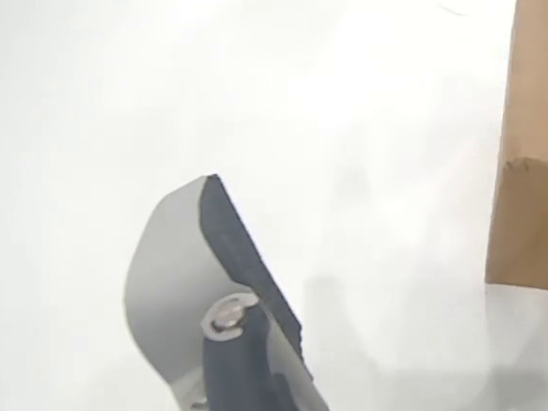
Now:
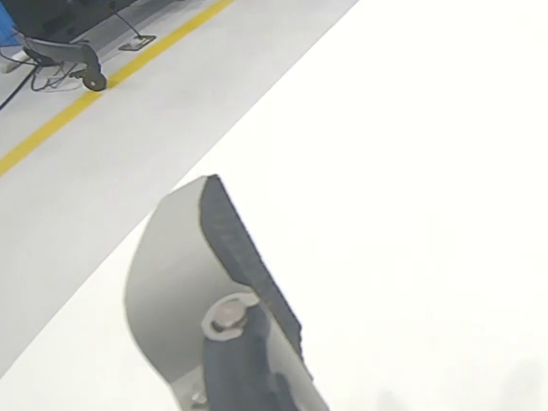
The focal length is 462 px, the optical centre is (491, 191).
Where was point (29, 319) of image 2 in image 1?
out of view
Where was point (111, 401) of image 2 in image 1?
out of view
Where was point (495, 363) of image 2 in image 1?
out of view
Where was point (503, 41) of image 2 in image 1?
out of view
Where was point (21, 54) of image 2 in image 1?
out of view
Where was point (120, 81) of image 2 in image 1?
out of view
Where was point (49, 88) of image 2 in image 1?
out of view
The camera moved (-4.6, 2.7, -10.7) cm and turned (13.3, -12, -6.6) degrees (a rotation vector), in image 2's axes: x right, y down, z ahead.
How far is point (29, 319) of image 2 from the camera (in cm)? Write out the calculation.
Match in image 1: out of view, so can't triangulate
Depth by eye ≈ 94.8 cm
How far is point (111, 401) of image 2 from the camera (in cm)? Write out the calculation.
Match in image 1: out of view, so can't triangulate
Depth by eye ≈ 21.8 cm
